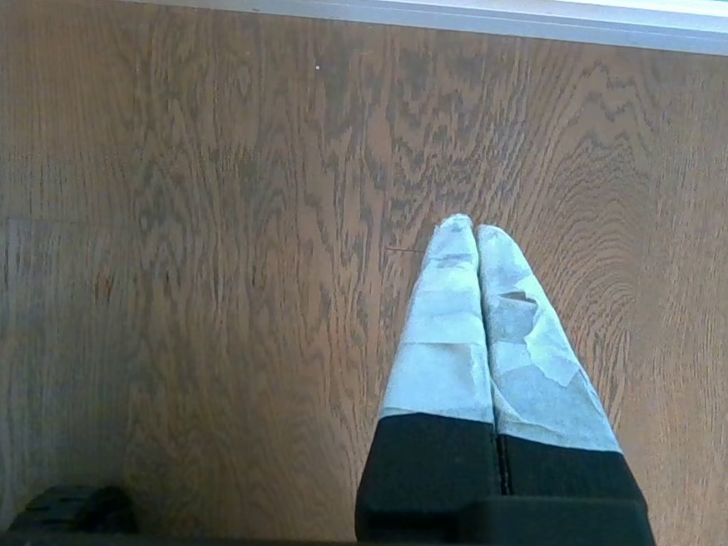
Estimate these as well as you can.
From the lens, the surface at (700,416) is about 552 mm away.
Seen from the camera, the surface at (527,43) lies at a depth of 521 mm.
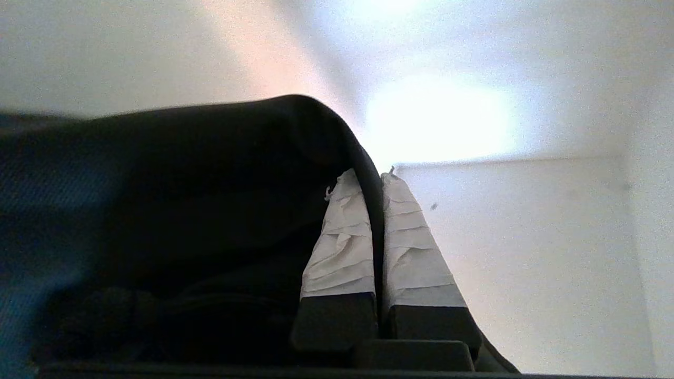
From the lens, the surface at (18,48) is about 224 mm away.
Seen from the camera, the surface at (411,99) lies at a depth of 654 mm.
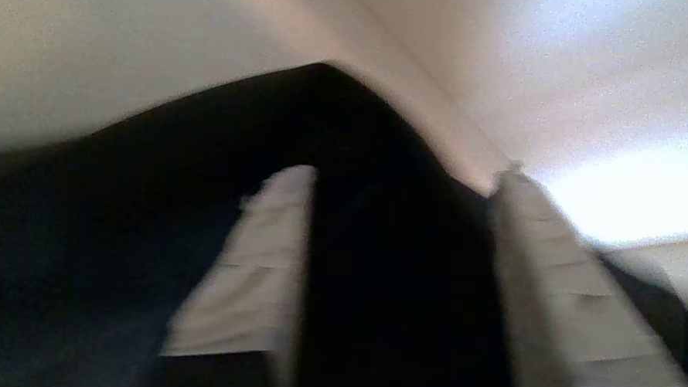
From the lens, the surface at (400,8) is about 446 mm away.
Seen from the camera, the surface at (582,74) lies at a depth of 484 mm.
